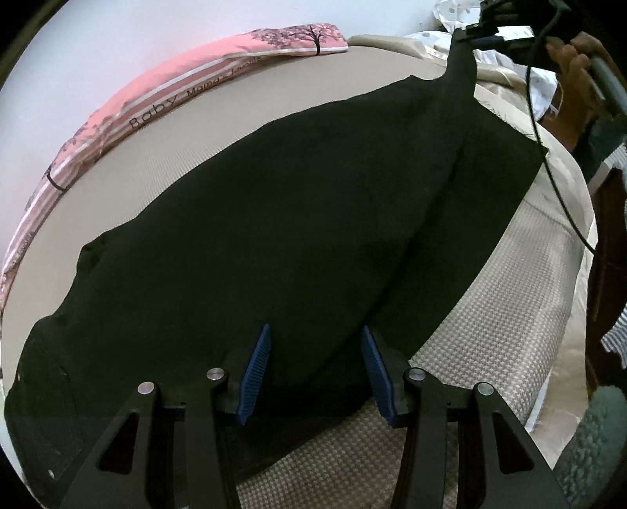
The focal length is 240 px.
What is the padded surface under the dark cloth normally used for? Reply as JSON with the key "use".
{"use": "lying down and sleeping"}
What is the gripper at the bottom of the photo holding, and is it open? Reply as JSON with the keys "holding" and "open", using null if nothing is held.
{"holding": null, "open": true}
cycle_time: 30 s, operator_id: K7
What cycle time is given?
30 s
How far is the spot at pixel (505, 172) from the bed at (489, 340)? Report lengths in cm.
16 centimeters
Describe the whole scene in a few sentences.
A dark piece of cloth, which looks like a garment, is spread out on a light beige padded surface. A black gripper with blue-lined fingers reaches in from the bottom, and at the top right a hand holds another black device near the end of the cloth. A pink printed fabric runs along the upper left edge, next to a pale wall.
